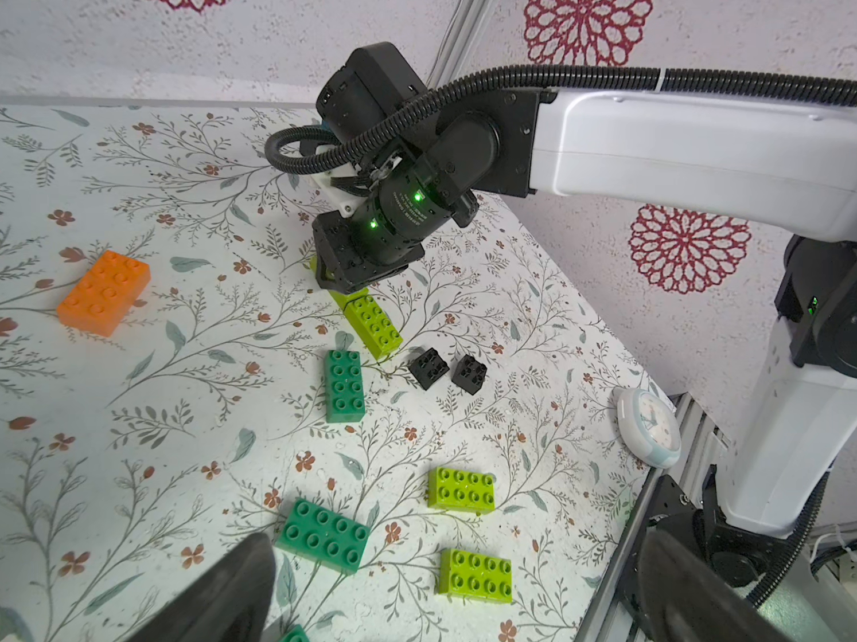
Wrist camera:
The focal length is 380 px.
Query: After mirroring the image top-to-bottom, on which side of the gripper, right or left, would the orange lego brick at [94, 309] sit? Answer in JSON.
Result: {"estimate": "left"}
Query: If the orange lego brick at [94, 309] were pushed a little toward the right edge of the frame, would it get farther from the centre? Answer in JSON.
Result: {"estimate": "no"}
